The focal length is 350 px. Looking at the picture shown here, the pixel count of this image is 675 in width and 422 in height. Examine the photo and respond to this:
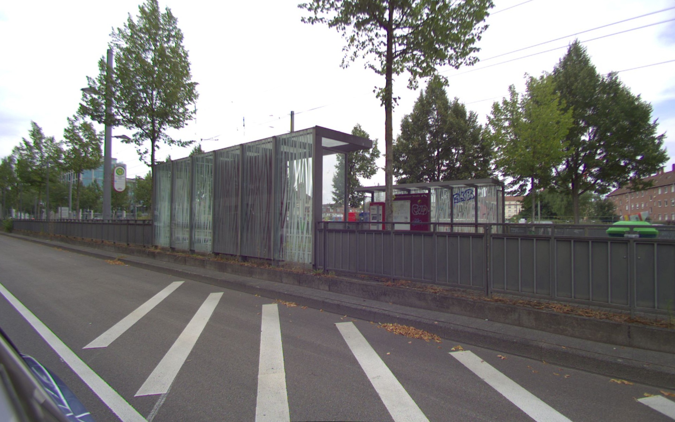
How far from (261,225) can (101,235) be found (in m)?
10.5

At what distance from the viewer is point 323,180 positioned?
6.65m

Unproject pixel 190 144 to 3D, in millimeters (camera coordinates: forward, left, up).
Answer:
(12809, 5200, 2337)

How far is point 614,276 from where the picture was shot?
11.9 ft

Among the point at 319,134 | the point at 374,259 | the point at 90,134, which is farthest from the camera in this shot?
the point at 90,134

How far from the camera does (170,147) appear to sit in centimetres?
1288

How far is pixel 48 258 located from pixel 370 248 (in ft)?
44.8

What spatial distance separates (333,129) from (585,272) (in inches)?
185

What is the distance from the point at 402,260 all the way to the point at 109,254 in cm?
1193

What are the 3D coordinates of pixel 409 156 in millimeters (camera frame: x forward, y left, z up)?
(30522, -6734, 4500)

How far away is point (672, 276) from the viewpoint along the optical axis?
337 centimetres

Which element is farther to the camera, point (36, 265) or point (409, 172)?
point (409, 172)

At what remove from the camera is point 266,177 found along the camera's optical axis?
25.3 ft

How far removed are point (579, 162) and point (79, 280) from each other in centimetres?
2769

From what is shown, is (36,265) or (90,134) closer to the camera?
(36,265)

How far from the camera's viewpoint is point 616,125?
21.2 metres

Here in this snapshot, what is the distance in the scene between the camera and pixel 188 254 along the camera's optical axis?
10111 mm

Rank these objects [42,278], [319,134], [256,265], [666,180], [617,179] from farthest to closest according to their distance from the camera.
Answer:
[666,180] → [617,179] → [42,278] → [256,265] → [319,134]

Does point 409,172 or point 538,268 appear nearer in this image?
point 538,268

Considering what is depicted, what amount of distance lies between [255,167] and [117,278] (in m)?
4.31

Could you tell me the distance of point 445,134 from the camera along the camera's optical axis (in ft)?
91.6

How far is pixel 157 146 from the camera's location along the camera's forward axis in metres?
12.4

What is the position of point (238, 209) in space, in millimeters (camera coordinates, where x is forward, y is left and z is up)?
(8037, 2142, 19)
